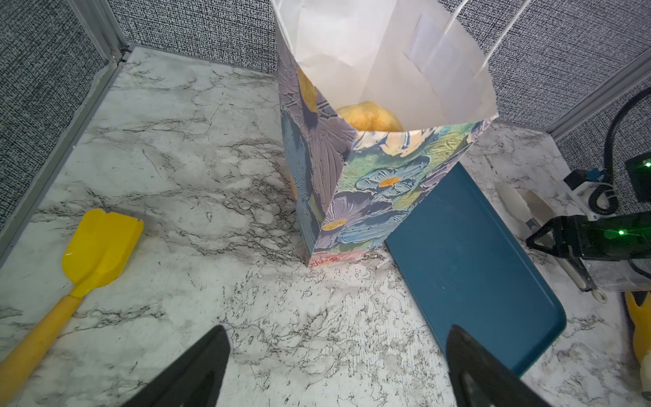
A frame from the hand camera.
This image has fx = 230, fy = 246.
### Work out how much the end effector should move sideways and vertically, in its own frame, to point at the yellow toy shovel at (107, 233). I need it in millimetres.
Shift 290 millimetres to the left and 70 millimetres down.

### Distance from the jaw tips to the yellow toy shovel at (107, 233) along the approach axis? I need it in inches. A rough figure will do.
About 7 inches.

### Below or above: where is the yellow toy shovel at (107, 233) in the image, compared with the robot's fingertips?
The yellow toy shovel at (107, 233) appears above the robot's fingertips in the image.

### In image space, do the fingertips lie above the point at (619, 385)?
Yes.

